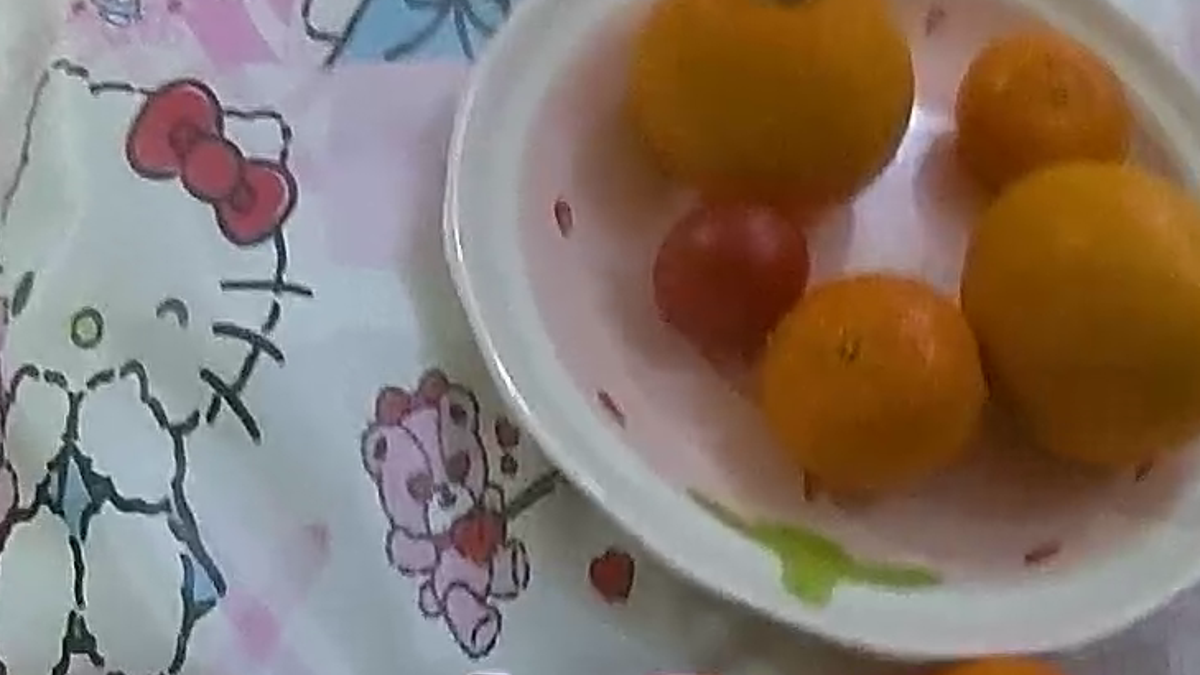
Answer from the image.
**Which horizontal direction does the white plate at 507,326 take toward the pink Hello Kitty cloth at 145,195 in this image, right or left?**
left

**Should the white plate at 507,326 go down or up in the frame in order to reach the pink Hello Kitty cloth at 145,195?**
up

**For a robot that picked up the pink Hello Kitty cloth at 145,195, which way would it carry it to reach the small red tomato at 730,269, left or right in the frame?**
right

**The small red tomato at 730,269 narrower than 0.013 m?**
No.

